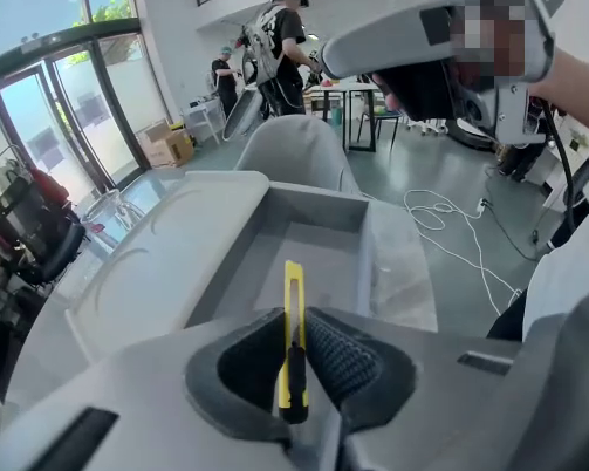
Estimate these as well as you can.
the open box at (321,206) observed depth: 21.2 cm
estimated depth of point (368,225): 17.0 cm
point (182,193) to the open box at (321,206) dist: 18.8 cm
front-most of point (153,182), point (381,116): Point (381,116)
Distance (point (184,148), point (381,116)): 281.9 cm
farthest of point (184,148) and point (182,193): Point (184,148)
larger camera distance point (327,301) or point (295,259): Point (295,259)
